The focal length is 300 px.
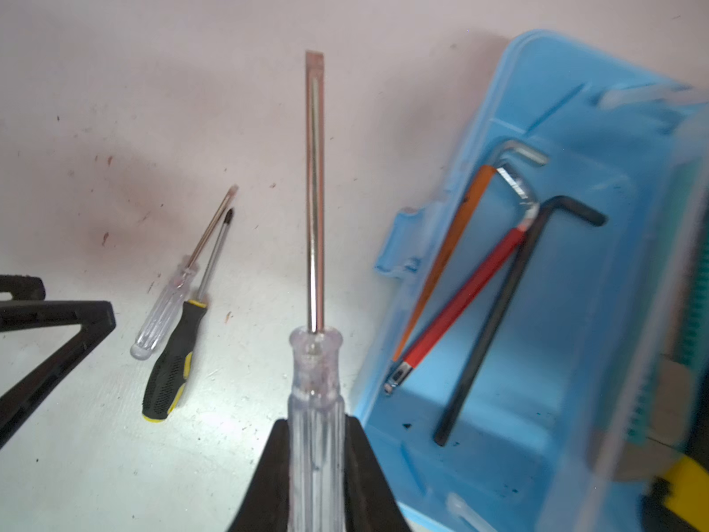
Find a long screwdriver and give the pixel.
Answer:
(315, 368)

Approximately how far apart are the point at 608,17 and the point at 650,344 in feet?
0.893

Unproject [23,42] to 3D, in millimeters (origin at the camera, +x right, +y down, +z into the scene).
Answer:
(-306, -195, 232)

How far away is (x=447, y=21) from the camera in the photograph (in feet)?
0.891

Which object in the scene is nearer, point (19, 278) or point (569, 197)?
point (19, 278)

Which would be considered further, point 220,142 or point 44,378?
point 220,142

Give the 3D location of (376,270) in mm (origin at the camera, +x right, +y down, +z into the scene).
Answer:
(15, 3, 232)

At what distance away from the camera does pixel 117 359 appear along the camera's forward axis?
0.702 feet

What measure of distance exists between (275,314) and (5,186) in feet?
0.861

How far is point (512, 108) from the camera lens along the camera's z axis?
243mm

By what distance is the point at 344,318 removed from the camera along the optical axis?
0.772 ft

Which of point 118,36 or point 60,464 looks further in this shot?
point 118,36

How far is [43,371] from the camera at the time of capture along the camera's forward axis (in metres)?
0.113

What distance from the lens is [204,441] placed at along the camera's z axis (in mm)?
215

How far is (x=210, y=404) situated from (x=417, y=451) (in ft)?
0.524

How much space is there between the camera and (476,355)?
0.237 meters

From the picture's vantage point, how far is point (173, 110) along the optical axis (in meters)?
0.239

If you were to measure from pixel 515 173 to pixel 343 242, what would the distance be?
5.67 inches
